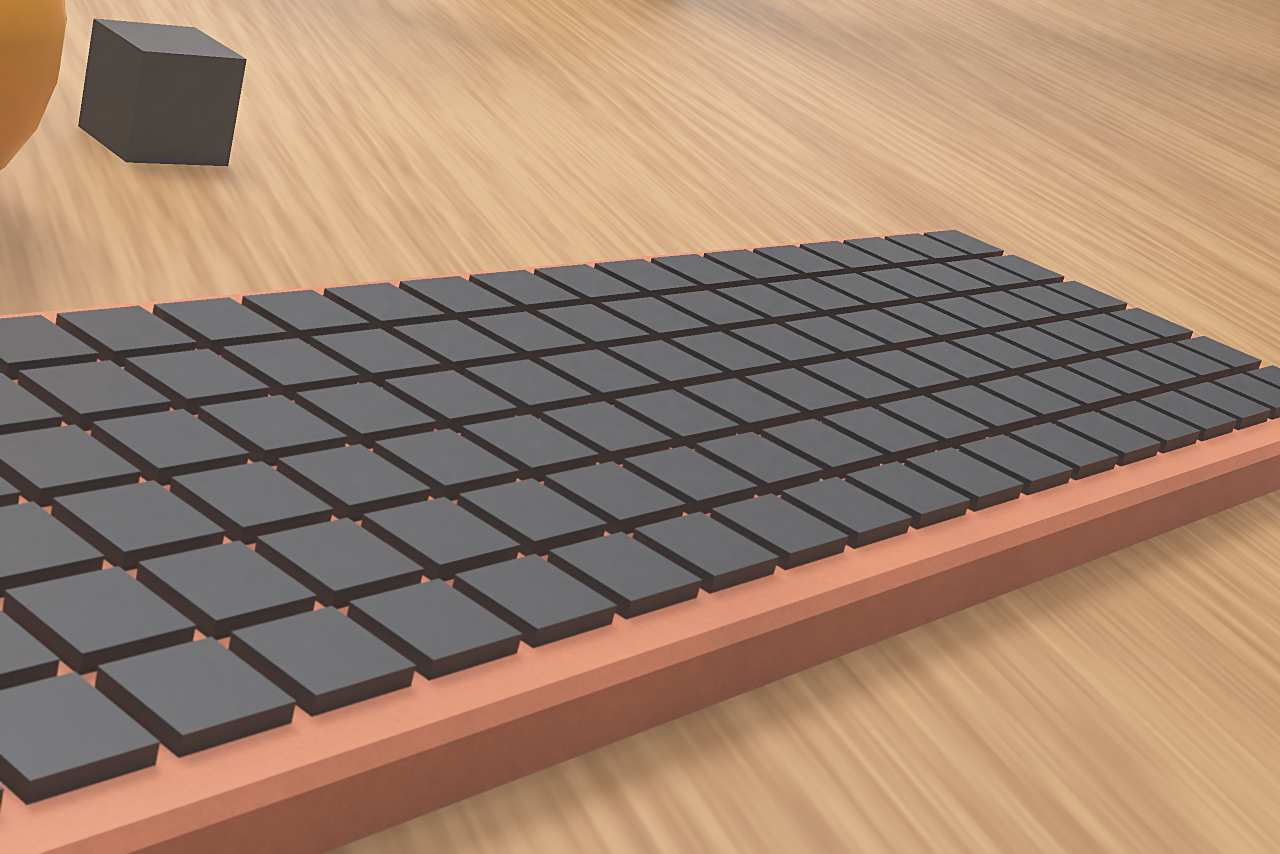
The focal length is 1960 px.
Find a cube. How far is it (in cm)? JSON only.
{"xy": [161, 93], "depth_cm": 45.9}
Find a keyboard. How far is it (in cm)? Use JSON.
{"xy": [542, 513], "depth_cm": 29.1}
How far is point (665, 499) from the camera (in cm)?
30.7
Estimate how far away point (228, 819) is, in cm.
21.0
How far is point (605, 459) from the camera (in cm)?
32.2
